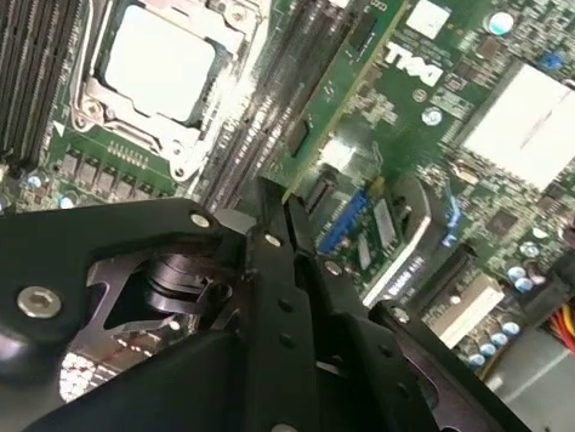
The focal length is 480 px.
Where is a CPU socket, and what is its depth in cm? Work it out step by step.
Location: (172, 43)
Opposite edges: (82, 43), (247, 87)
Span in pixels = sqrt((247 - 82)**2 + (87 - 43)**2) = 171 px
Real span ~ 7.9 cm
Depth = focal length * real span / span in pixels = 480 * 7.9 / 171 = 22.2 cm
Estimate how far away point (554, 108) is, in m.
0.198
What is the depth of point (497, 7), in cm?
19.2
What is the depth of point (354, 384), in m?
0.091
